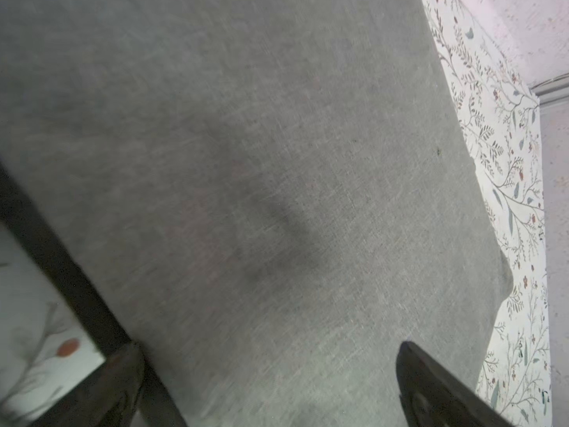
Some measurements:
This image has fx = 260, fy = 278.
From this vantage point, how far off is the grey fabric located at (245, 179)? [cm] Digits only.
11.0
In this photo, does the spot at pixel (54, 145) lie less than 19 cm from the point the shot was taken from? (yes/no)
Yes.
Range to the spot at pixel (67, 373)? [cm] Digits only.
9.8
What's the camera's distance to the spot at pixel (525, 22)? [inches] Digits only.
15.4
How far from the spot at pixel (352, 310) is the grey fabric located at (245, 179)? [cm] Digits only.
8.5
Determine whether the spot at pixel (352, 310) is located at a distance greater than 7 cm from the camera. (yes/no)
Yes.
